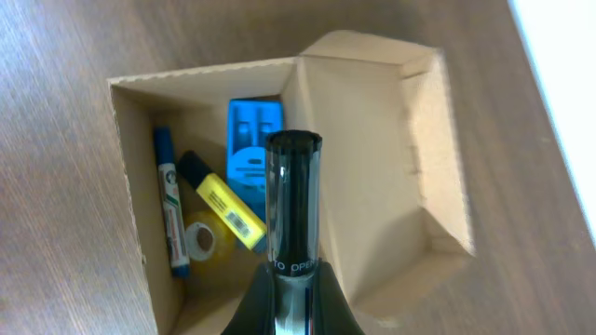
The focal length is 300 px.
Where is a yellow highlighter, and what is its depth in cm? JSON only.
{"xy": [233, 210], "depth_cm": 26.9}
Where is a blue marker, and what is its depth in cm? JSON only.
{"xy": [162, 139], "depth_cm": 28.7}
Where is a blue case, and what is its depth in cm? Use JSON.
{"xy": [255, 116], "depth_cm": 30.0}
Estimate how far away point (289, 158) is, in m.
0.073
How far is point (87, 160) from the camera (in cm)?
28.9
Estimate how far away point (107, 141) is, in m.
0.293
